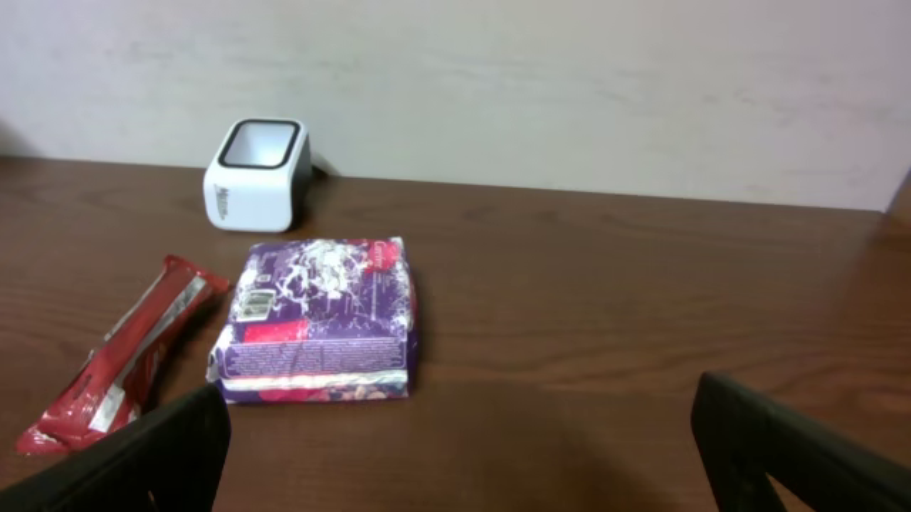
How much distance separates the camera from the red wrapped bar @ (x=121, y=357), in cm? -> 26.8
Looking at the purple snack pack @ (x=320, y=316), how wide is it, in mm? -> 114
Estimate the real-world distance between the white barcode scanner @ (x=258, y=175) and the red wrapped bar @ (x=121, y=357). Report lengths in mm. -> 230
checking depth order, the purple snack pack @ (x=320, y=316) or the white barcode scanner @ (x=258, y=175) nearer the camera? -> purple snack pack
